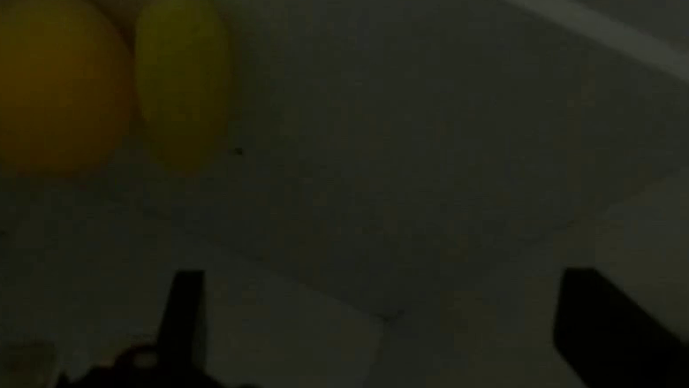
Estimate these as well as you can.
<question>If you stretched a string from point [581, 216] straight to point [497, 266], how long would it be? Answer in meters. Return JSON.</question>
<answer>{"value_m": 0.052}</answer>
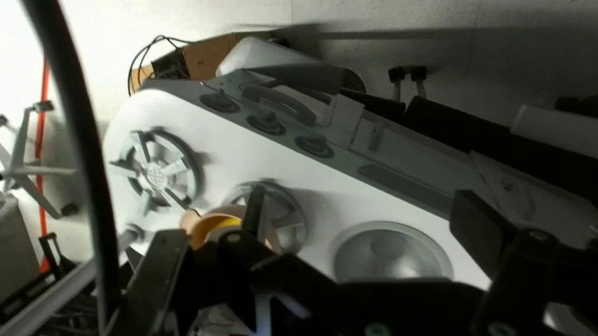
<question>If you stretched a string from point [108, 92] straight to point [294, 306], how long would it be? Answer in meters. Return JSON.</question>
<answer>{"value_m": 1.854}</answer>
